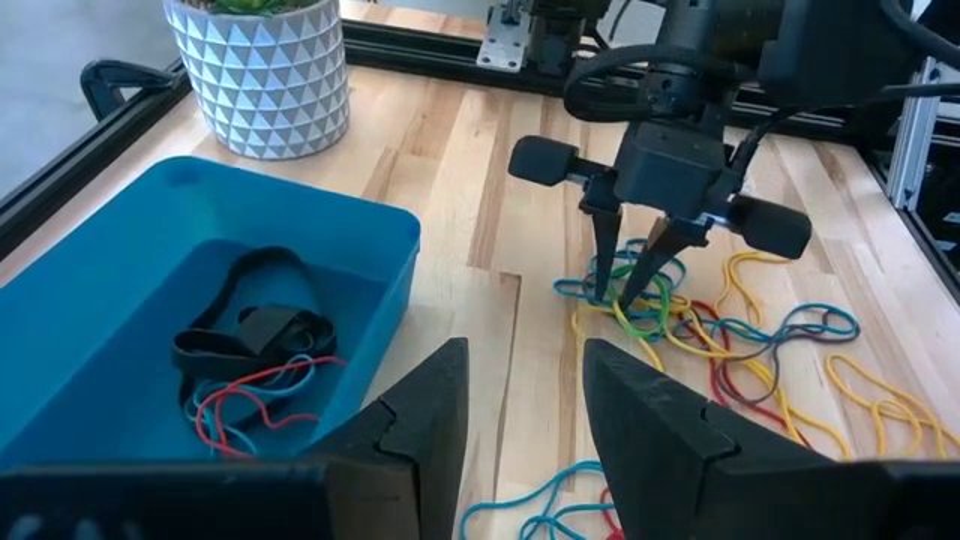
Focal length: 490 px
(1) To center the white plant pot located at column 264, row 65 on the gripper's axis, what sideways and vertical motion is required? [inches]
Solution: To center the white plant pot located at column 264, row 65 on the tool axis, the gripper moves 7.0 in left and 3.2 in up.
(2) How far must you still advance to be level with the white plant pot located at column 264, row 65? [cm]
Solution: To be level with the white plant pot located at column 264, row 65, the gripper must still advance 30.2 cm.
